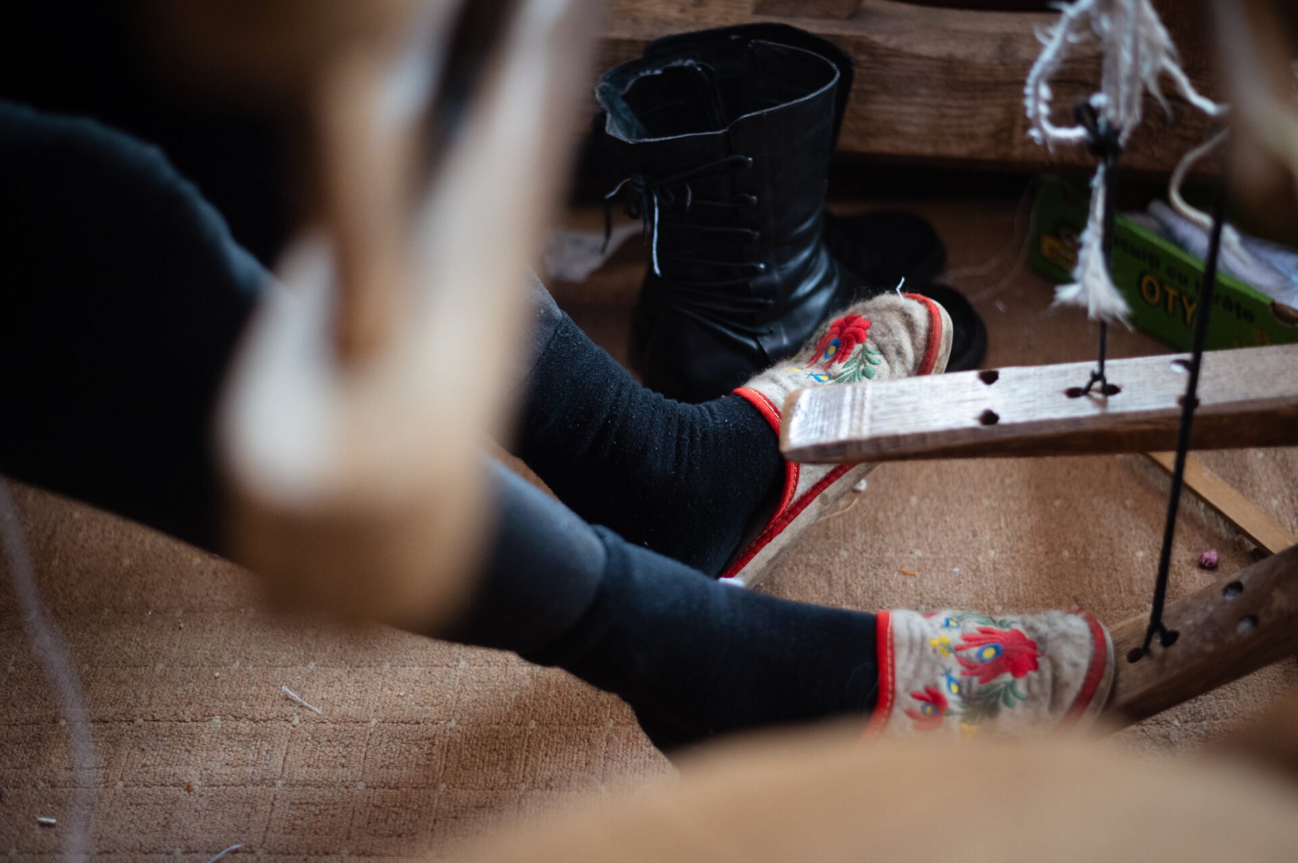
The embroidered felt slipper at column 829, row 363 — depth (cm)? About 85 cm from the camera.
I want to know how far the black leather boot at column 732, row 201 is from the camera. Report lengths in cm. 96 cm.
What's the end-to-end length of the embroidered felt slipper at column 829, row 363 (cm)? Probably 22 cm.
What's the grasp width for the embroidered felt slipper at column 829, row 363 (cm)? About 9 cm.
